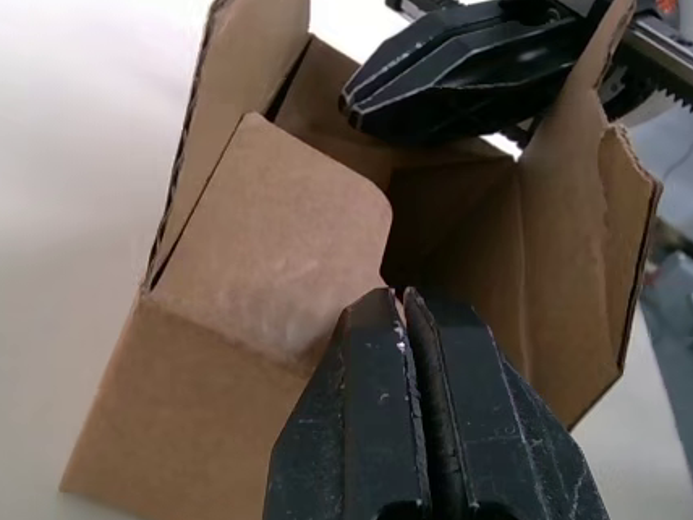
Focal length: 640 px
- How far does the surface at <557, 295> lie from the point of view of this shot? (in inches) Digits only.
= 4.5
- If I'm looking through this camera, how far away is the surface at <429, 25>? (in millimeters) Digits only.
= 150
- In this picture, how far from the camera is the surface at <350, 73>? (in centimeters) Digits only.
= 15.9
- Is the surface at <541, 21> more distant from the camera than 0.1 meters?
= yep
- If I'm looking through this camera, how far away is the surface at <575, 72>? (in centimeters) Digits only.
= 14.7
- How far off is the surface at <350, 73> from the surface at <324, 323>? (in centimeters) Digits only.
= 8.2
